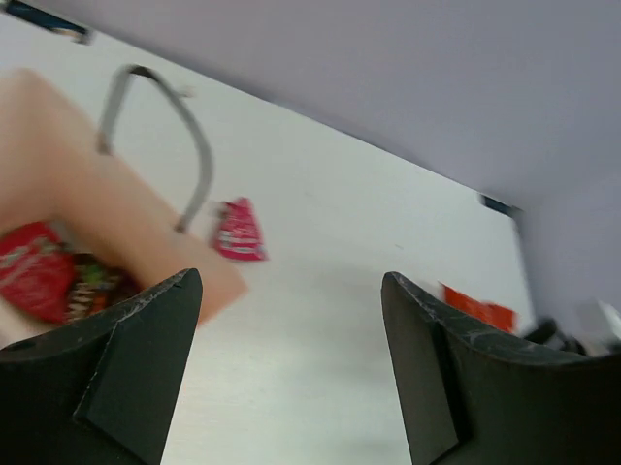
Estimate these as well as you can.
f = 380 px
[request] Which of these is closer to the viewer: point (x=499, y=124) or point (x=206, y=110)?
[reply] point (x=206, y=110)
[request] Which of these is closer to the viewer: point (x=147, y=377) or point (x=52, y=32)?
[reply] point (x=147, y=377)
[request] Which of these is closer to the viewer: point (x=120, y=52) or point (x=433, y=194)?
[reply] point (x=120, y=52)
